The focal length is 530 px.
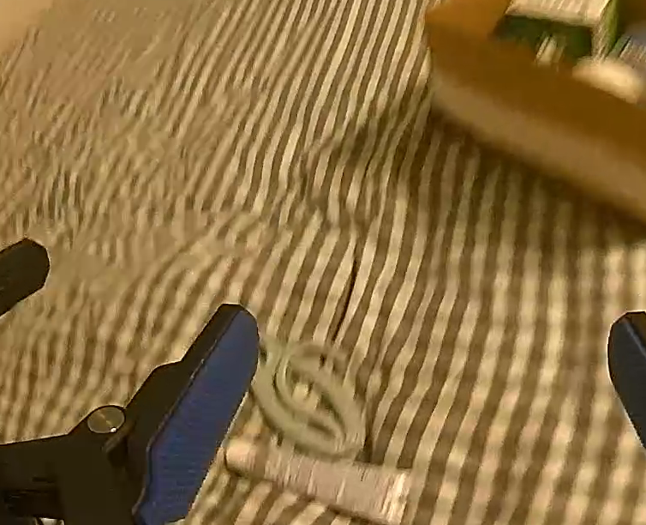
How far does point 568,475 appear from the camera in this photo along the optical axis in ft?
0.81

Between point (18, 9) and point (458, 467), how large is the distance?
1.03m

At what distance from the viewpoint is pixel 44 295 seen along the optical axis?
0.44m

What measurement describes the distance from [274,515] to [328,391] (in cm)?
9.1

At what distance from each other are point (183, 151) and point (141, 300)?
0.21m

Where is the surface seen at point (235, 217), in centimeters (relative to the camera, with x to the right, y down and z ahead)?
(-7.8, -3.8, 46.2)

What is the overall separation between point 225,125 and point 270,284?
0.24 metres

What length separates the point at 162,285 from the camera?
15.75 inches

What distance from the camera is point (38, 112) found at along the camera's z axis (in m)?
0.66

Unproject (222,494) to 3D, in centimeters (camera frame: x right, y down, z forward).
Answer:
(-7.0, 14.9, 31.4)

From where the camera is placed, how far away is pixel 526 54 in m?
0.29

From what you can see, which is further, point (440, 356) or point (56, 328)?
point (56, 328)

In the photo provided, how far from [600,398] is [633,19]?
332mm

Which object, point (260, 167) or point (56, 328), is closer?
point (56, 328)

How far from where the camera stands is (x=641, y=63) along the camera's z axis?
32.5 cm

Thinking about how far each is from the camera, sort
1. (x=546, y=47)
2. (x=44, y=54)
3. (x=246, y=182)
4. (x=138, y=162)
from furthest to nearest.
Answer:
(x=44, y=54)
(x=138, y=162)
(x=246, y=182)
(x=546, y=47)

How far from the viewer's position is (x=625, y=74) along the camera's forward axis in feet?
0.99

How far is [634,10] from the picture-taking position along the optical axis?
1.195ft

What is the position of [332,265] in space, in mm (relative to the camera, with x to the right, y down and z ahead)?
(7, 2, 398)

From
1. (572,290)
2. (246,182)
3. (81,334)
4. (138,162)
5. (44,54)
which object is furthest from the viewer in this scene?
(44,54)

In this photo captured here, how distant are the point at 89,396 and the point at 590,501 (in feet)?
1.13

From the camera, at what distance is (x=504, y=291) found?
0.33 meters

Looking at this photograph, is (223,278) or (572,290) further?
(223,278)
